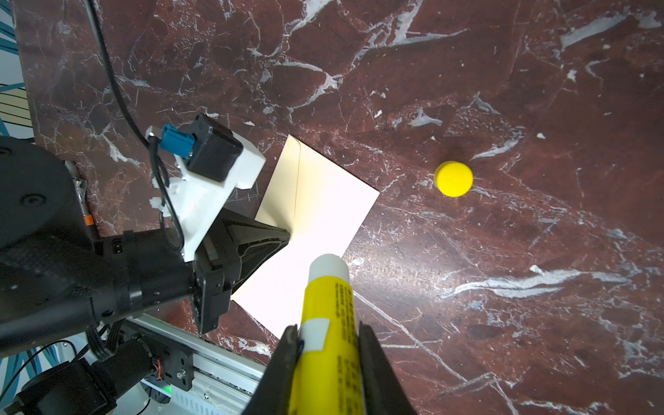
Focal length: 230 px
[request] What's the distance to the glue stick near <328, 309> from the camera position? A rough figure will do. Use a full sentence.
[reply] The camera sees the glue stick near <328, 309> at a depth of 95 mm.
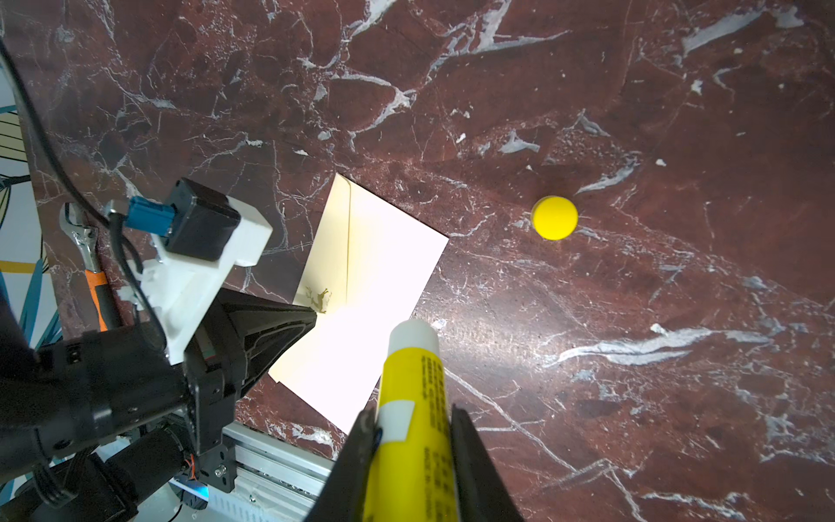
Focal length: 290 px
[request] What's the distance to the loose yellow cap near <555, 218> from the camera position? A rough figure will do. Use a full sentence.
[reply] The camera sees the loose yellow cap near <555, 218> at a depth of 182 mm.
